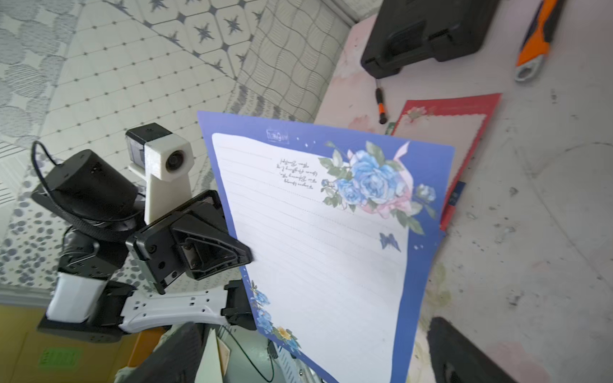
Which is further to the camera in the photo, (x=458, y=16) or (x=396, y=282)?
(x=458, y=16)

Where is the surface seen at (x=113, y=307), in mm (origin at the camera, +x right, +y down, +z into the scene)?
(-354, 200, 446)

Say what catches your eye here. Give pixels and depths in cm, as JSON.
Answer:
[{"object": "black case", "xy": [431, 26], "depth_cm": 37.5}, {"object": "small screwdriver", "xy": [380, 103], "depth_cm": 50.8}]

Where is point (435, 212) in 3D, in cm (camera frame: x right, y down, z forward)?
(6.1, 0.9, 11.2)

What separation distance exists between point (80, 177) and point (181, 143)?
11.7 cm

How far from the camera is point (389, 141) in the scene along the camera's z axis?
0.112 m

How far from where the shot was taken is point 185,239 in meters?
0.232

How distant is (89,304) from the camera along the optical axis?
1.201 ft

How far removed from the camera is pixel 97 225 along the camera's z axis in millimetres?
262

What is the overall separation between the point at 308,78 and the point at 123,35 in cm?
48.0

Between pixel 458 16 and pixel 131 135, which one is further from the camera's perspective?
pixel 458 16

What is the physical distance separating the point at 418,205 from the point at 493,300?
230 millimetres

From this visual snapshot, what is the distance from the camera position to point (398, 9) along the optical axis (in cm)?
46.1

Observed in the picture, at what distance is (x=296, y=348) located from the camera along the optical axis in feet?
0.856

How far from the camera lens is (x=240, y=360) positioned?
0.685 meters

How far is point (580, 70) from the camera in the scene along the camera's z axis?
25.6cm

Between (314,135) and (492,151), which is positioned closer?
(314,135)

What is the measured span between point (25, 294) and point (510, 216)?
100.5 centimetres
